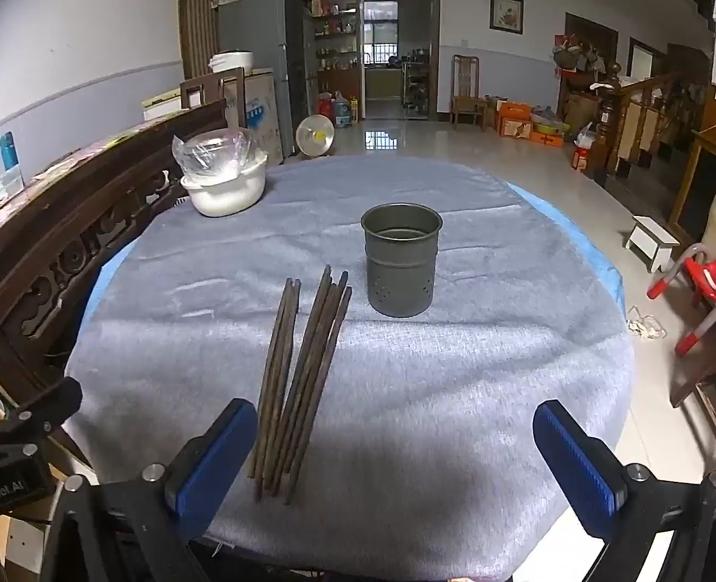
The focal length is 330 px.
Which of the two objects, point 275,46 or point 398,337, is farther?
point 275,46

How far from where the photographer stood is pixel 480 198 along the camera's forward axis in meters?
0.602

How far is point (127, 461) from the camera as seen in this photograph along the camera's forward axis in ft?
0.754

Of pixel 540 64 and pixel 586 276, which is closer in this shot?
pixel 586 276

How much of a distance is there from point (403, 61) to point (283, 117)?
2790 millimetres

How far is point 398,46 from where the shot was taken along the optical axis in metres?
3.936

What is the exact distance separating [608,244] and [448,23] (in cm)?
376.3

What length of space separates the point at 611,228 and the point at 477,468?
2279 mm

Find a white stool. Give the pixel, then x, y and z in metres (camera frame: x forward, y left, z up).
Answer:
[651,241], at (1.315, -1.634, 0.306)

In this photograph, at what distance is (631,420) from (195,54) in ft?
11.526

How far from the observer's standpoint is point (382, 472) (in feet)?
0.758

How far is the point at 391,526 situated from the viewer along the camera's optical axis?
196 millimetres

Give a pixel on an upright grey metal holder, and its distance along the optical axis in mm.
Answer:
[401, 261], 319 mm

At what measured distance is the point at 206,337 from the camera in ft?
1.173

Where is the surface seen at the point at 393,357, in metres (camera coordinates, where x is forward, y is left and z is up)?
(0.322, -0.035, -0.065)

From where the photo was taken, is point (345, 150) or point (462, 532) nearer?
point (462, 532)

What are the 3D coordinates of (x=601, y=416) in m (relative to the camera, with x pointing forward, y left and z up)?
(0.238, -0.230, -0.120)

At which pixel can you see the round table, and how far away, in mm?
(440,408), 271 mm

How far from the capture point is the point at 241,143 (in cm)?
55.4

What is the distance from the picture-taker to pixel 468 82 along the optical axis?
3739mm
